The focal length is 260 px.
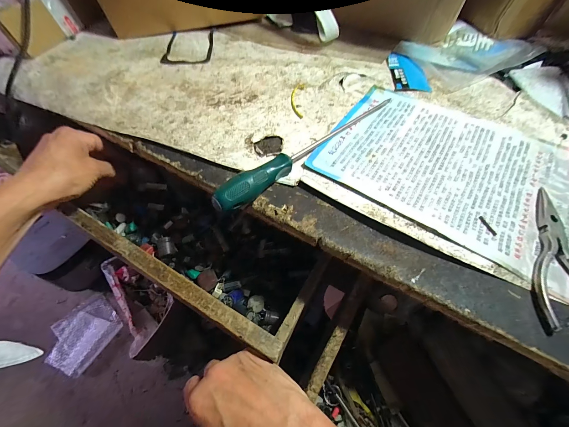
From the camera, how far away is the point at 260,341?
267 millimetres

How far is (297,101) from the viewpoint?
36.6 cm

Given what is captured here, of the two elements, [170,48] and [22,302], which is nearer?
[170,48]

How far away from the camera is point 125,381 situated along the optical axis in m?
0.839

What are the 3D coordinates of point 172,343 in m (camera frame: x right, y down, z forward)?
(-0.400, 0.462, 0.909)

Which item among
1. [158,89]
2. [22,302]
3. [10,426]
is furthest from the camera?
[22,302]

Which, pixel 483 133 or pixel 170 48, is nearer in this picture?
pixel 483 133

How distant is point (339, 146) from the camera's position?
31.3cm

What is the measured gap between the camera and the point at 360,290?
31.6 cm

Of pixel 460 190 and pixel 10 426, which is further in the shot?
pixel 10 426

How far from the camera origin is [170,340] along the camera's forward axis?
0.910m

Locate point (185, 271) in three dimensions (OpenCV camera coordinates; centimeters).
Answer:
(-13.6, 8.0, 35.1)

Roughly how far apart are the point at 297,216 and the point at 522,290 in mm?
215

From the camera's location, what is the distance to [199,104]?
35.6cm

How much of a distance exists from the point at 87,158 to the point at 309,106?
295mm

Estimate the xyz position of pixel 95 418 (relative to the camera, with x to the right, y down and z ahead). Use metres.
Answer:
(-0.587, 0.636, 0.794)

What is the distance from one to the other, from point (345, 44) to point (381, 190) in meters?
0.317

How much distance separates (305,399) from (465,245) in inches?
8.26

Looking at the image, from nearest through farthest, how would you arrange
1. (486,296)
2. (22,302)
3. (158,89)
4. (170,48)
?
(486,296) < (158,89) < (170,48) < (22,302)

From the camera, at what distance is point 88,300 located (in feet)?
3.295

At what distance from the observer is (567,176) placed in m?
0.293

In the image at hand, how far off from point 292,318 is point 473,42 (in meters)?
0.529

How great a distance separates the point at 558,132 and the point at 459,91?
0.423 ft
